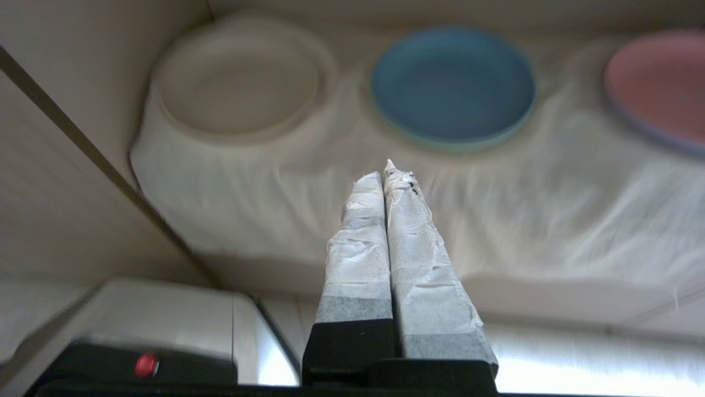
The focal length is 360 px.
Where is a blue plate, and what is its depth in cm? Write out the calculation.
Position in the image: (454, 89)
Opposite edges: (375, 67), (530, 108)
Size in the image = √((530 - 375)² + (108 - 67)²) = 160 px
Physical size ≈ 19.1 cm
Distance = focal length · physical size / size in the image = 360 · 19.1 / 160 = 43.0 cm
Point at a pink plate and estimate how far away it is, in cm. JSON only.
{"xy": [654, 72], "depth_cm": 44.3}
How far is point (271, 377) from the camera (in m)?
0.506
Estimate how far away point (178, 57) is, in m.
0.490
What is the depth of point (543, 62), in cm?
47.2
